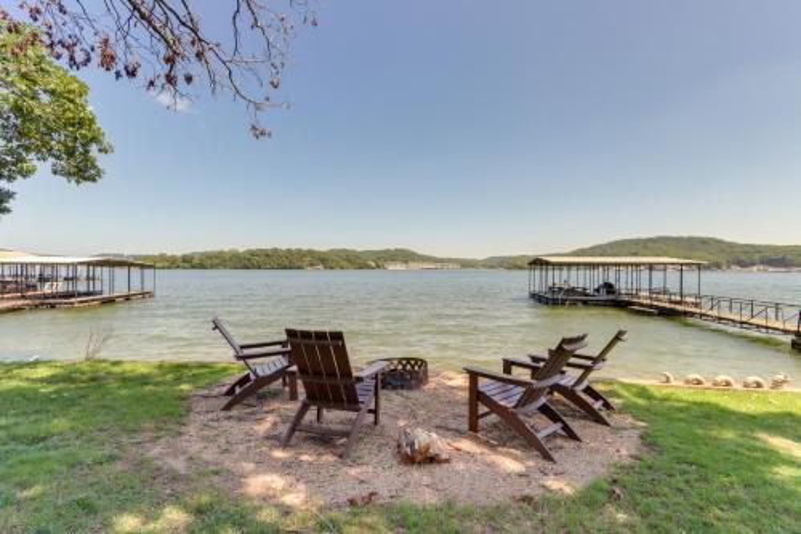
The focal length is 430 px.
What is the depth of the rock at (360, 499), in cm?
277.0
